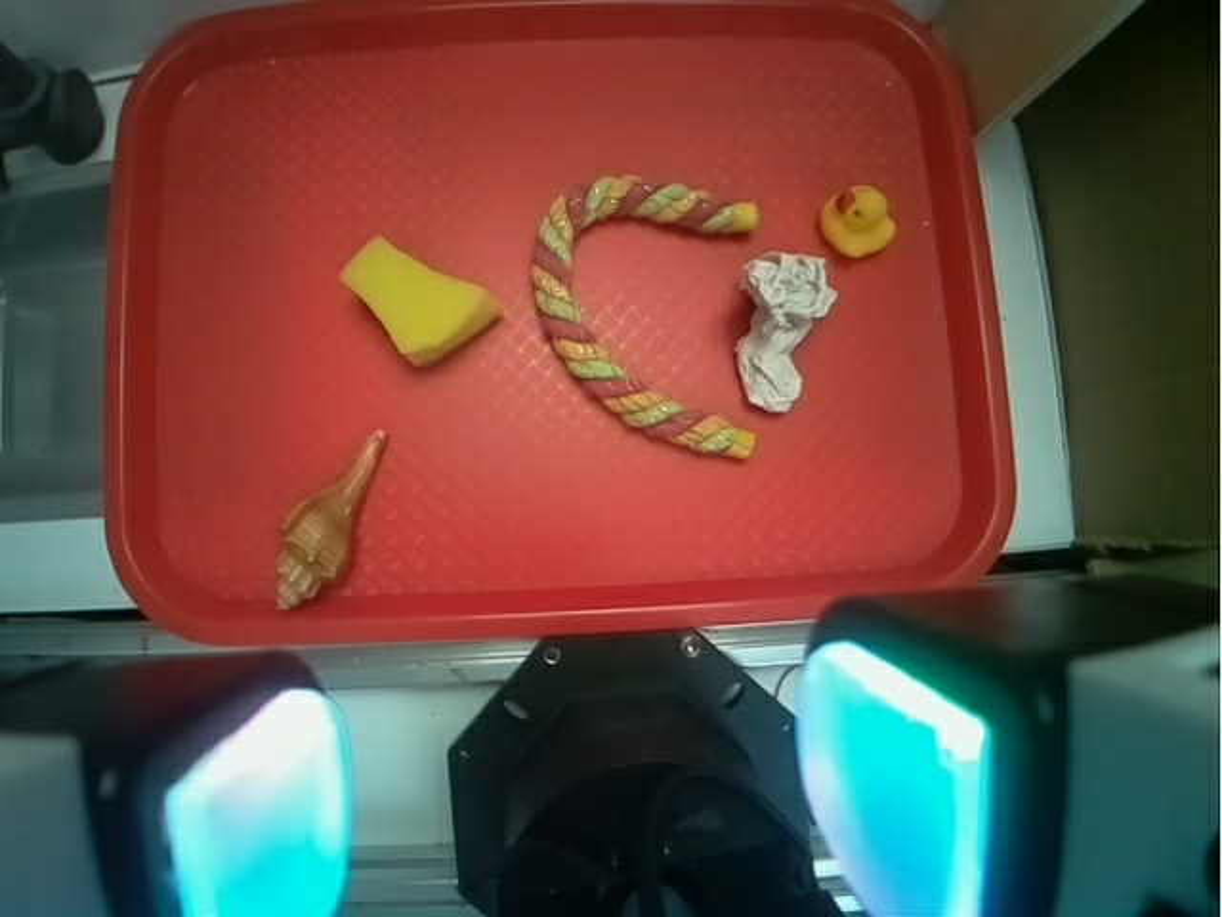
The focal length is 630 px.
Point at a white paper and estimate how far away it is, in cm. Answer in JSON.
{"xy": [781, 329], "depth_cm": 27.4}
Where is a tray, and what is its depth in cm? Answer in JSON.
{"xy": [132, 383], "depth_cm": 28.1}
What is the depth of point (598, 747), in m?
0.220
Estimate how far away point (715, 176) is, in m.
0.300
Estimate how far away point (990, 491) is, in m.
0.282
